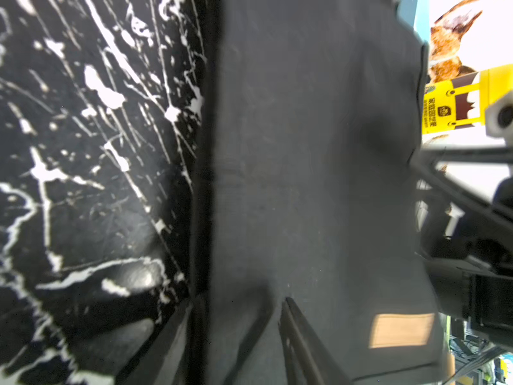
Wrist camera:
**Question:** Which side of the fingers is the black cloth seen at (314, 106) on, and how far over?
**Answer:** Estimate: 4.3 centimetres right.

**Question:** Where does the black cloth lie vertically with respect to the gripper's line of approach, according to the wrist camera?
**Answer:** The black cloth is 7.1 centimetres up.

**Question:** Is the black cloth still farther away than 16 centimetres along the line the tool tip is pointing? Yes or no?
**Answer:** No.

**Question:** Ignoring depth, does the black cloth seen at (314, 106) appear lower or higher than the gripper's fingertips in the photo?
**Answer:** The black cloth seen at (314, 106) is higher in the photo.

